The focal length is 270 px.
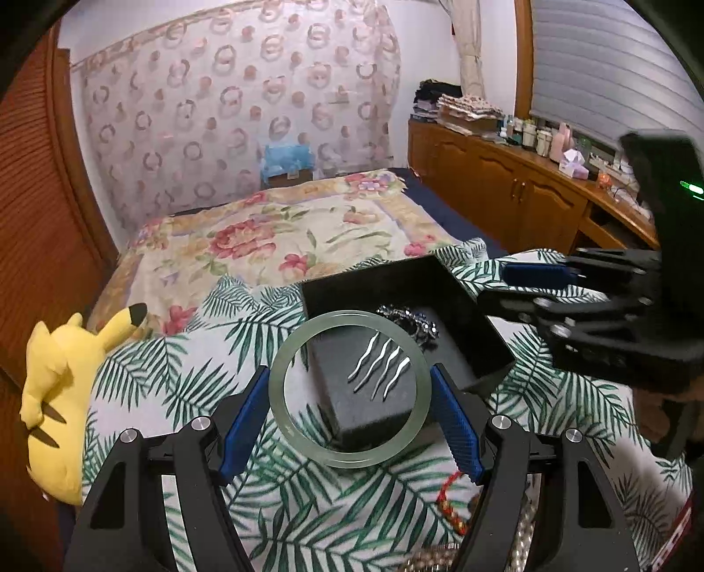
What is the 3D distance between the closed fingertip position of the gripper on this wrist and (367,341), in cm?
10.8

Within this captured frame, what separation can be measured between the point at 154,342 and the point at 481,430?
1.031 feet

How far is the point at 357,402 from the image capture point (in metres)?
0.199

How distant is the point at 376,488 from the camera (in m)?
0.153

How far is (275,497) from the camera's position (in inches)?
5.81

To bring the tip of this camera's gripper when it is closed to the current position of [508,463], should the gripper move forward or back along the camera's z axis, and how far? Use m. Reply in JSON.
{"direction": "back", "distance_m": 0.080}

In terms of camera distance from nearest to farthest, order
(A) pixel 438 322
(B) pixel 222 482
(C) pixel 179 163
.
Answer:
1. (B) pixel 222 482
2. (A) pixel 438 322
3. (C) pixel 179 163

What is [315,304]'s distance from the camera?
8.96 inches

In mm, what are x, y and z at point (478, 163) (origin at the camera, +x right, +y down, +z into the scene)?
(736, -794, 1320)

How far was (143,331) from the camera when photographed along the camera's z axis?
0.564 m

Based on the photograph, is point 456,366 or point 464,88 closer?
point 456,366

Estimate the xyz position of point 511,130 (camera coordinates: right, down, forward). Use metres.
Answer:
(1.014, -1.083, 1.256)

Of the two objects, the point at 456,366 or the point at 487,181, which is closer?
the point at 456,366

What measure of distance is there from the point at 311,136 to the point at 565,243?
172.5cm

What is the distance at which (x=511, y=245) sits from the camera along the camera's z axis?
4.238 ft

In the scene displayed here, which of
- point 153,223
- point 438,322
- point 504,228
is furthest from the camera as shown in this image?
point 504,228

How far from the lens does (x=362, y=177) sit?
1285mm

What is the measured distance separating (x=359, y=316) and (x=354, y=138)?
2019 mm

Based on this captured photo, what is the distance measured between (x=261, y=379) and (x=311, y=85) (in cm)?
201.2

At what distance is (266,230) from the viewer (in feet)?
3.173

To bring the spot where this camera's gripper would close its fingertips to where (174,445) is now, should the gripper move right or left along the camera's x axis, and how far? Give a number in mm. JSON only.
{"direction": "left", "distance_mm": 49}

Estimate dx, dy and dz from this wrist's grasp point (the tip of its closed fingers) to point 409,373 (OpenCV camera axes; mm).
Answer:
(47, 26, 81)

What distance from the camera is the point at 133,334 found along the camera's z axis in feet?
1.655

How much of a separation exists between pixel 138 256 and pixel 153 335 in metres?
0.504

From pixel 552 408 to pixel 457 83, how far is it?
226.2cm

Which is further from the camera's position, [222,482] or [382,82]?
[382,82]

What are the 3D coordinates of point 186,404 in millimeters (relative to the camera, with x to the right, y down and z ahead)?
(-149, 94, 197)
